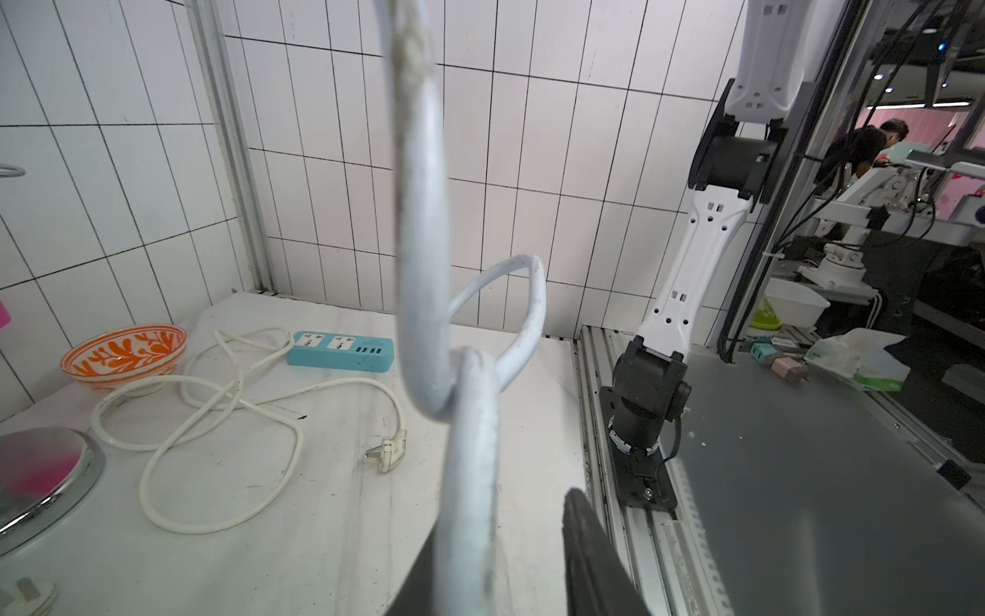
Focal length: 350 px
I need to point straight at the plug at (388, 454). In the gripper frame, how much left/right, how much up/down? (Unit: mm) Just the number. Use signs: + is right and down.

-139, 231

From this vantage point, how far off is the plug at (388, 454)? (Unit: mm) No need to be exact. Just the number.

397

